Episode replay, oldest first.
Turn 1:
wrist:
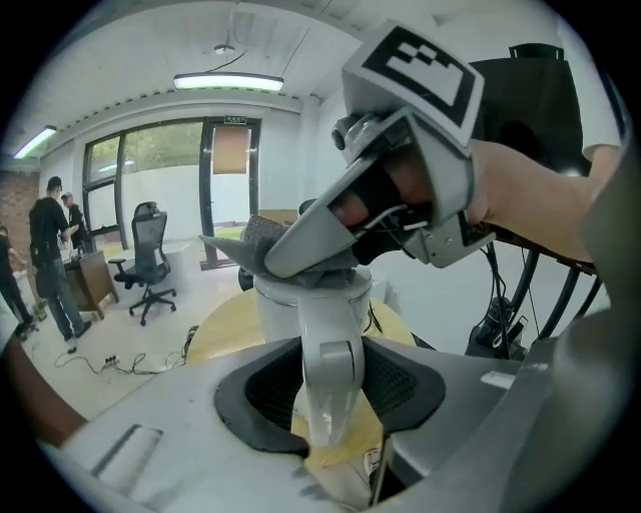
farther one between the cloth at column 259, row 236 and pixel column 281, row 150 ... Pixel column 281, row 150.
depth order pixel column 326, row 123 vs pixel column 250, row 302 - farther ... Pixel column 326, row 123.
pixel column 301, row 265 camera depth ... 12.0 cm.
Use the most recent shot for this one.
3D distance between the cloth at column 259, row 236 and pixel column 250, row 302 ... 42.2 cm.
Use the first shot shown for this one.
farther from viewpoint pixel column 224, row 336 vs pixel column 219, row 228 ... Pixel column 219, row 228.
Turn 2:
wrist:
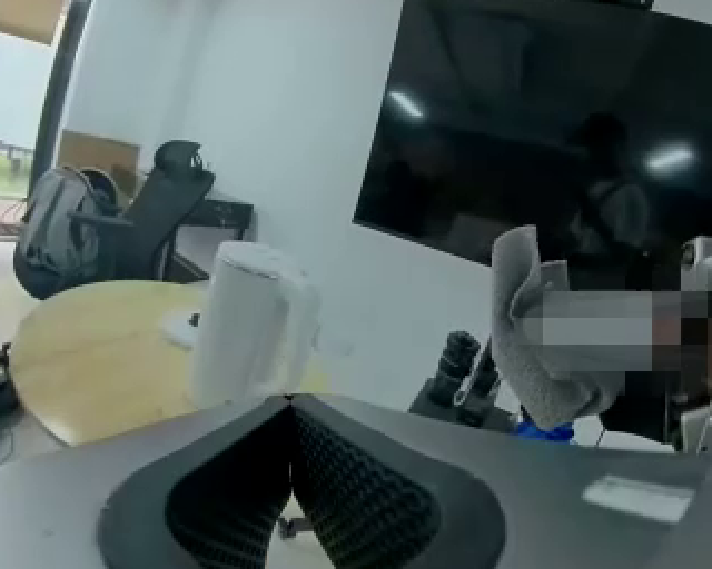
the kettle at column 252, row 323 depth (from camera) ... 41.5 cm.
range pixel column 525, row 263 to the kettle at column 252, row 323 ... 32.3 cm.
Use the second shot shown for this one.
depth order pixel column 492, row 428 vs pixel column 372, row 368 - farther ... Pixel column 372, row 368.
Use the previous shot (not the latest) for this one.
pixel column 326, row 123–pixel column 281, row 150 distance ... 80.4 cm.
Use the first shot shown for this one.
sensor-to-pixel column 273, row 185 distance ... 218.1 cm.
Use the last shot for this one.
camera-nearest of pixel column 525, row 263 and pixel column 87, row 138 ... Pixel column 525, row 263.
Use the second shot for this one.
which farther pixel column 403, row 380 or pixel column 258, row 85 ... Pixel column 258, row 85.
